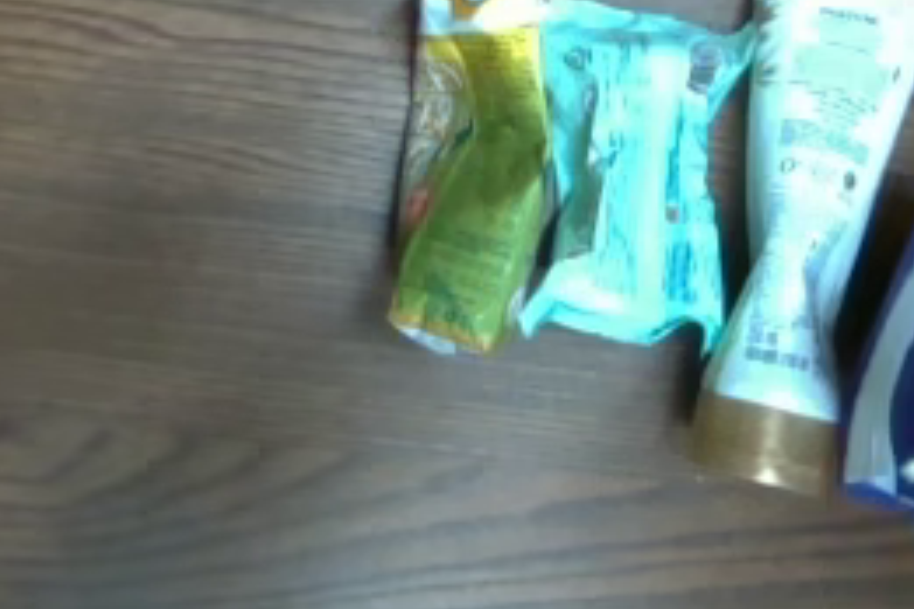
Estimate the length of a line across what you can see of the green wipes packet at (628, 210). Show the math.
True size ≈ 11.9 cm
Edges: (615, 337), (649, 16)
Size in pixels = √((649 - 615)² + (337 - 16)²) = 323 px
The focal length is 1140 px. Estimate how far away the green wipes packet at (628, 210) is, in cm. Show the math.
Distance from the camera = focal length × true size / size in pixels = 1140 × 11.9 / 323 = 42.0 cm
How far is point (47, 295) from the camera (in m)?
0.431
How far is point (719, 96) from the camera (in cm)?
41.6
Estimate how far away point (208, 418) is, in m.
0.430
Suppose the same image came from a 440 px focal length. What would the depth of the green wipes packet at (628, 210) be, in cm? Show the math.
Distance from the camera = focal length × true size / size in pixels = 440 × 11.9 / 323 = 16.2 cm
